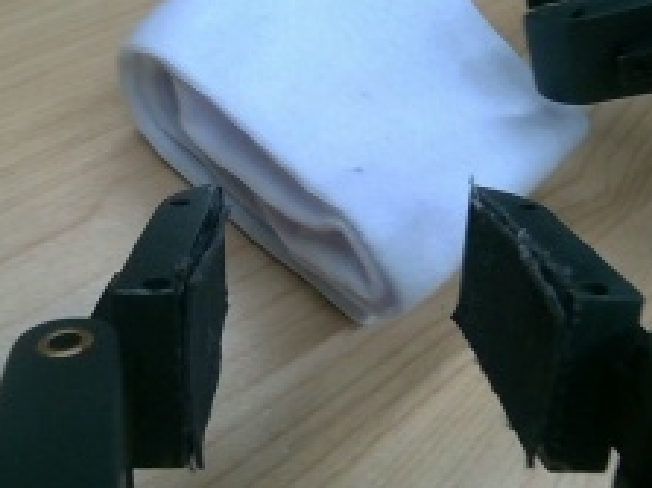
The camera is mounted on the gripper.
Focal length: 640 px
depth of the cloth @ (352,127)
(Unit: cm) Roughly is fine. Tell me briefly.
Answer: From the lens, the cloth @ (352,127) is about 13 cm away.
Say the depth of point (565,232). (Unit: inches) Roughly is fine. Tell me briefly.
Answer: The camera sees point (565,232) at a depth of 3 in.
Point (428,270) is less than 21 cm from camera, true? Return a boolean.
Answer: true
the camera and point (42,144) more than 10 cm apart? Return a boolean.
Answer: true
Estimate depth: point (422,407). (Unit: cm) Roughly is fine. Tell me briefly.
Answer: From the lens, point (422,407) is about 15 cm away.
